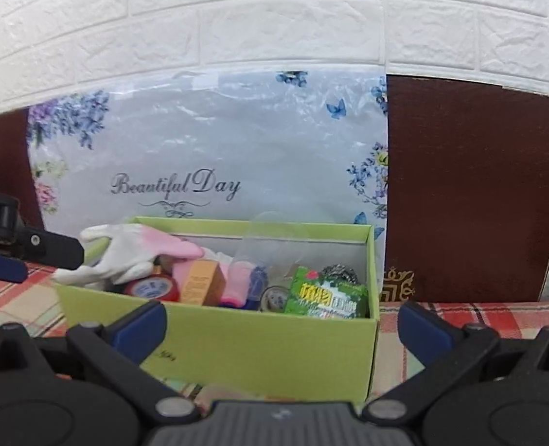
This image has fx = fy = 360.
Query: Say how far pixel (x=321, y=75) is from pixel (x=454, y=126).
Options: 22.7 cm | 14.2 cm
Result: 14.2 cm
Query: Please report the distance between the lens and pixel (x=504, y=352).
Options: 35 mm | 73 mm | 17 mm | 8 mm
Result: 73 mm
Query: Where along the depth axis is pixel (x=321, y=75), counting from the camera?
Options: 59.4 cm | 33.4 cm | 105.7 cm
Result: 33.4 cm
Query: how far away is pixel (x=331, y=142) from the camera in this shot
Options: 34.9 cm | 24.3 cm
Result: 34.9 cm
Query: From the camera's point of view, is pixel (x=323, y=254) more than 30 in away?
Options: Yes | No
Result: No
